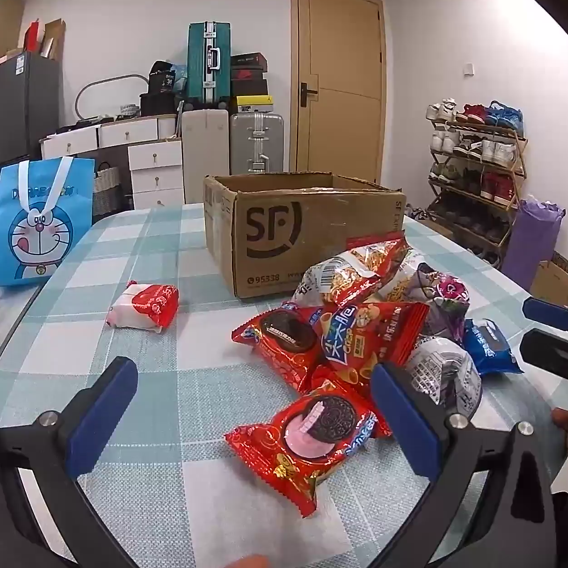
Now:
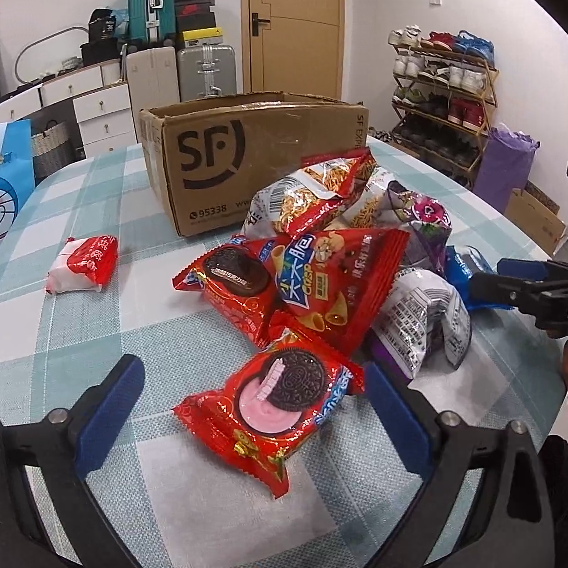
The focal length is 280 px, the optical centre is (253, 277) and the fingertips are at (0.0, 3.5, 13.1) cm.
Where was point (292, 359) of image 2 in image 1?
[330, 402]
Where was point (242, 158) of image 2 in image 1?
[297, 235]
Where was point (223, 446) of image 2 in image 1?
[265, 469]
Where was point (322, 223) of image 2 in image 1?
[362, 297]
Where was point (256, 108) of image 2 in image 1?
[313, 192]
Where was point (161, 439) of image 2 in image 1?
[206, 461]
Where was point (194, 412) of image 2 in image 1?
[243, 439]
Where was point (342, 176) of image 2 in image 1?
[380, 259]
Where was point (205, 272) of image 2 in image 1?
[261, 329]
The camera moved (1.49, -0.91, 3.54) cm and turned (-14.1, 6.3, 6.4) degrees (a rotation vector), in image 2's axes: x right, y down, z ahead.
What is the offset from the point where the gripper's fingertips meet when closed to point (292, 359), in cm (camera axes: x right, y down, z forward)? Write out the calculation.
Match in image 1: (330, 402)
Lens distortion: too large to triangulate
Estimated depth: about 13.0 cm
Right of the camera = (x - centre x) * depth / focal length = (292 - 253) * 13.0 / 280 = 1.8 cm
Down from the camera = (y - centre y) * depth / focal length = (359 - 277) * 13.0 / 280 = 3.8 cm
Offset = (right, down, depth) - fingertips = (1.8, 3.8, 13.0) - (0.0, 3.5, 13.1) = (1.8, 0.3, -0.1) cm
Between the fingers? yes
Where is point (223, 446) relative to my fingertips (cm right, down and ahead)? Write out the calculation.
Match in image 1: (265, 469)
Lens distortion: too large to triangulate
Estimated depth: about 11.4 cm
Right of the camera: about -1.4 cm
Down from the camera: about 8.0 cm
Offset = (right, down, depth) - fingertips = (-1.4, 8.0, 11.4) - (0.0, 3.5, 13.1) = (-1.4, 4.5, -1.7) cm
Between the fingers? no
